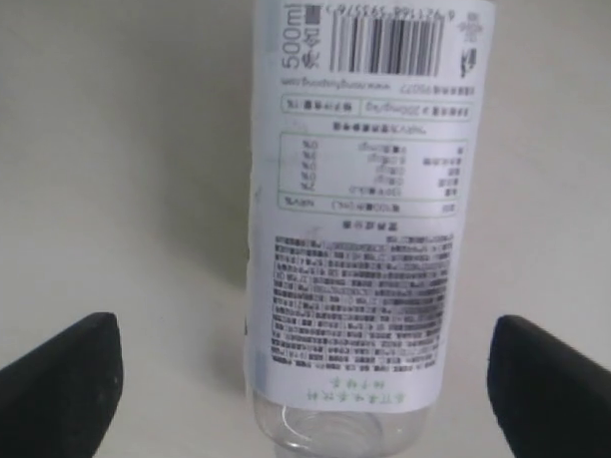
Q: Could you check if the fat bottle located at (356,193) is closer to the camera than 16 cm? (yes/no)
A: Yes
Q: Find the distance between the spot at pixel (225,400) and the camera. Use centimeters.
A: Approx. 21.0 cm
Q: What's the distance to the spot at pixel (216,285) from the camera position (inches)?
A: Approx. 7.7 in
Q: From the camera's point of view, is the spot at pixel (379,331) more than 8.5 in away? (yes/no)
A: No
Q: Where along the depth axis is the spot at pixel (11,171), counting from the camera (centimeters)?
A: Approx. 18.1 cm
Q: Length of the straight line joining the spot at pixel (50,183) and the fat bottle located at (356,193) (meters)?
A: Approx. 0.124 m
